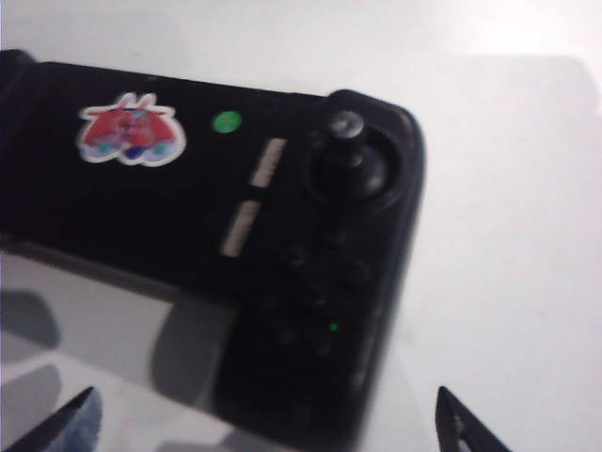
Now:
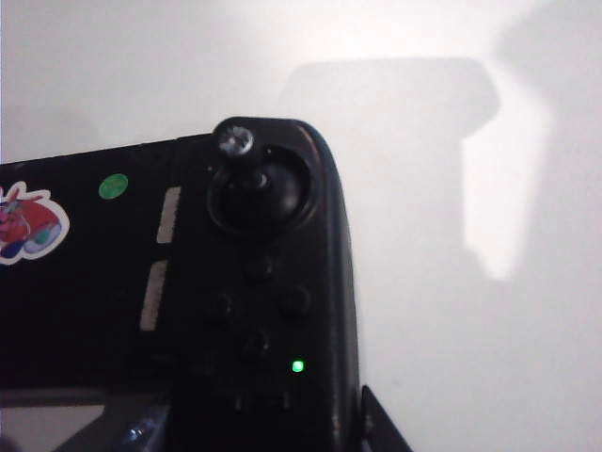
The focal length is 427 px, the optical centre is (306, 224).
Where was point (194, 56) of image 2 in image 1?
out of view
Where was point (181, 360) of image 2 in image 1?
moved
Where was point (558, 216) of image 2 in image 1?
out of view
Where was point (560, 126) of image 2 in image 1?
out of view
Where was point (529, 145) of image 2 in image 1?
out of view
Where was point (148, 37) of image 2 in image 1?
out of view
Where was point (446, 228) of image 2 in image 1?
out of view
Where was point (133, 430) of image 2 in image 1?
on the gripper
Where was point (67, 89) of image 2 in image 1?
out of view
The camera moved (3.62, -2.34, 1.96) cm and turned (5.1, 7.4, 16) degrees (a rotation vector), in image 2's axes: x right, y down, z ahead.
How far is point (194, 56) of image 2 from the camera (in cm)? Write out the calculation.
Same point in image 1: out of view, so can't triangulate
Estimated depth: about 20.2 cm
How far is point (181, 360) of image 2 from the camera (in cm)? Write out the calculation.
Same point in image 1: it moved, so can't triangulate
Estimated depth: about 9.5 cm
